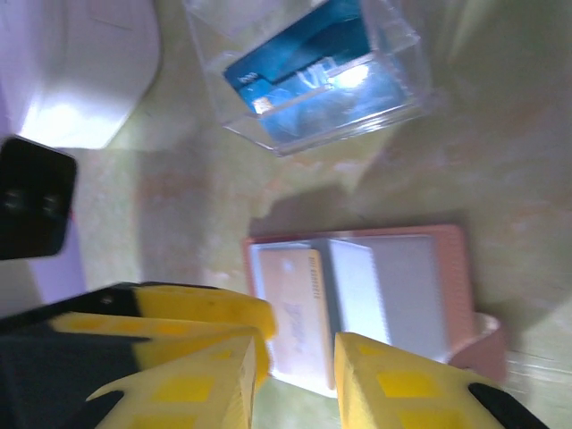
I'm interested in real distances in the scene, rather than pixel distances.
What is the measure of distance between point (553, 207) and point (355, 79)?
96 millimetres

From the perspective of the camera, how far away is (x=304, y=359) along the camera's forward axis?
218 mm

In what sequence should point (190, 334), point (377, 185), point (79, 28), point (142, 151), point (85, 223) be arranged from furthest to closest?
point (85, 223) > point (142, 151) > point (79, 28) > point (377, 185) > point (190, 334)

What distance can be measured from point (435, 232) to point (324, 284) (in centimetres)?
7.2

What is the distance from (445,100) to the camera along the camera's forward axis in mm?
158

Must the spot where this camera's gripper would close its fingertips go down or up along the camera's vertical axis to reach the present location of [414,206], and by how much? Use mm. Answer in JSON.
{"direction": "up", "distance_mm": 41}

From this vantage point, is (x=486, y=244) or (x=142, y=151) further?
(x=142, y=151)

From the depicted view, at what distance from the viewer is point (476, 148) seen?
15.2cm

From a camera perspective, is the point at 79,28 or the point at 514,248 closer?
the point at 514,248

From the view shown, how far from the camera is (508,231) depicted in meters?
0.147

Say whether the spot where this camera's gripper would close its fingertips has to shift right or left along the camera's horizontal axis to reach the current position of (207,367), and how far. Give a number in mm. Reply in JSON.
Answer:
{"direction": "left", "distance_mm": 19}

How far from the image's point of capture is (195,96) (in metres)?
0.294

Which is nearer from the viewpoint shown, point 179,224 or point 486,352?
point 486,352

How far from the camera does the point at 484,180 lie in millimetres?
151

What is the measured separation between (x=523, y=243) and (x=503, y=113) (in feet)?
0.179

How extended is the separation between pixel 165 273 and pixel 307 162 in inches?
8.97

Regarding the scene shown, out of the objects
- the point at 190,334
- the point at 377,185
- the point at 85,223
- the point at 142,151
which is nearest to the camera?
the point at 190,334

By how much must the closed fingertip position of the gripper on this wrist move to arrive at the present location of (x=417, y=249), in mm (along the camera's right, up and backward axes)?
(59, 20, -69)

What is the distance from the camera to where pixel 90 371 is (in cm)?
8.4

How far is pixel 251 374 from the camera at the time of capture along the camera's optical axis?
0.086 meters

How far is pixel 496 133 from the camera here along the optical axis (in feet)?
0.479

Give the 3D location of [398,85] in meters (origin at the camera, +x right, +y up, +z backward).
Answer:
(0.049, 0.058, -0.154)

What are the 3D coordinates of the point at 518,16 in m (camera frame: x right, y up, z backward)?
(0.091, 0.078, -0.136)

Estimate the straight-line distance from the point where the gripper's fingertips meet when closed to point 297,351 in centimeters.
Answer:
13.9

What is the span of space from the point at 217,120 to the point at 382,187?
0.153 metres

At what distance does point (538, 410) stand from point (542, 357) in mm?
24

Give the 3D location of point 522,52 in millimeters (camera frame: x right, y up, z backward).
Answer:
(93, 65, -137)
